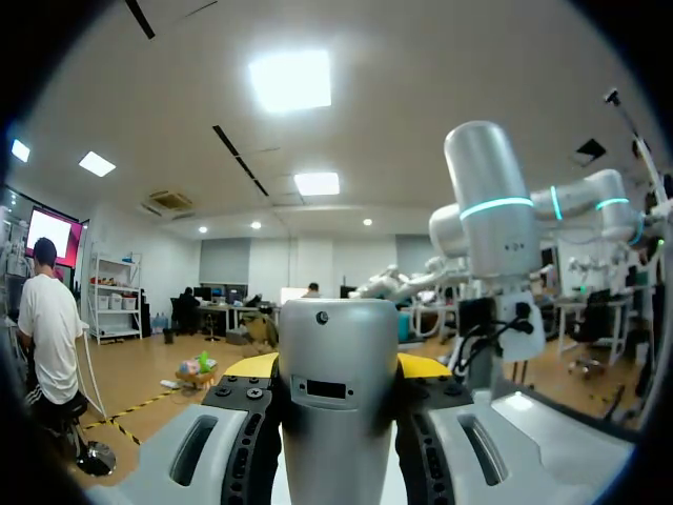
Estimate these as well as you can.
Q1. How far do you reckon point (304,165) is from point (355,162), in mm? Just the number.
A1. 654

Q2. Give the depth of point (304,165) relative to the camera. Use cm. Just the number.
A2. 263.3

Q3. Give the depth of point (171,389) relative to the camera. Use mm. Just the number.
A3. 1471

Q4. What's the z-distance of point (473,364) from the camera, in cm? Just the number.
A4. 20.1

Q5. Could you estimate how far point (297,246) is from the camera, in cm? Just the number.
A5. 493.0

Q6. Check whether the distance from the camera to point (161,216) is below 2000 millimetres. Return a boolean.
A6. False

